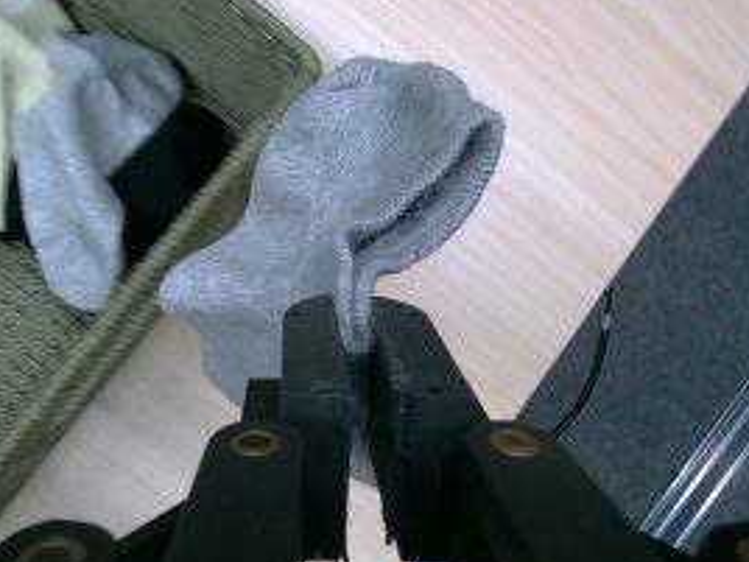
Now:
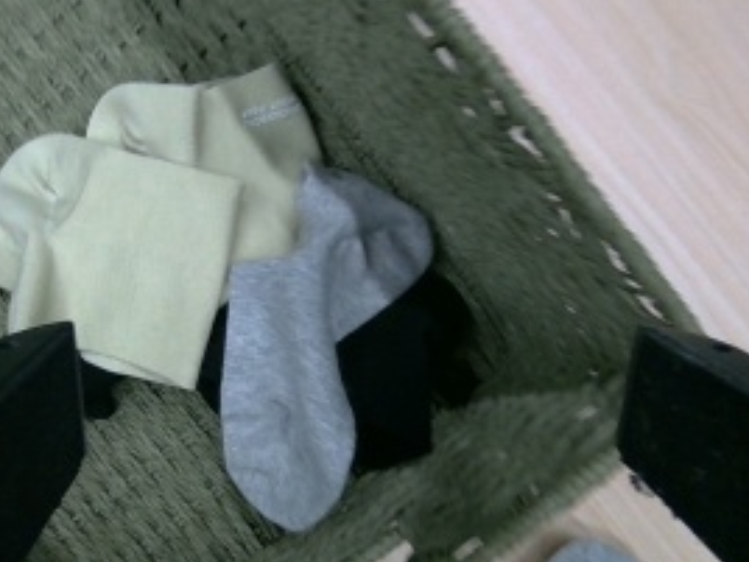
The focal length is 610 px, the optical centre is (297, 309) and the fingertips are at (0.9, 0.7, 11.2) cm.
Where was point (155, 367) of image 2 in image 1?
out of view
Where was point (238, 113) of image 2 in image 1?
out of view
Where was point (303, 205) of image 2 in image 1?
[53, 61]
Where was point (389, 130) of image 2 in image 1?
out of view
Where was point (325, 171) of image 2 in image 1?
[73, 35]
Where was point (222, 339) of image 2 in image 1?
[17, 183]
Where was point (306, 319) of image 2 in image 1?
[65, 138]
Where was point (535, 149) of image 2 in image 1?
out of view
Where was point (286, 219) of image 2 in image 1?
[48, 79]
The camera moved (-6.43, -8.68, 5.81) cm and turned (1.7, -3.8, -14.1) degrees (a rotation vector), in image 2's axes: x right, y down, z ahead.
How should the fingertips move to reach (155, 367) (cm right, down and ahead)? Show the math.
In image 1: out of view, so can't triangulate
Depth by eye ≈ 22.7 cm
Right of the camera = (x − centre x) × depth / focal length = (155 − 297) × 22.7 / 610 = -5.3 cm
Down from the camera = (y − centre y) × depth / focal length = (367 − 309) × 22.7 / 610 = 2.2 cm
From the fingertips = (right, down, depth) − fingertips = (-5.3, 2.2, 22.7) − (0.9, 0.7, 11.2) = (-6.2, 1.5, 11.5) cm
Between the fingers? no
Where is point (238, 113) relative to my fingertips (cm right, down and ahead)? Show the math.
In image 1: out of view, so can't triangulate
Depth by eye ≈ 24.4 cm
Right of the camera = (x − centre x) × depth / focal length = (238 − 297) × 24.4 / 610 = -2.4 cm
Down from the camera = (y − centre y) × depth / focal length = (113 − 309) × 24.4 / 610 = -7.8 cm
From the fingertips = (right, down, depth) − fingertips = (-2.4, -7.8, 24.4) − (0.9, 0.7, 11.2) = (-3.3, -8.5, 13.2) cm
Between the fingers? no
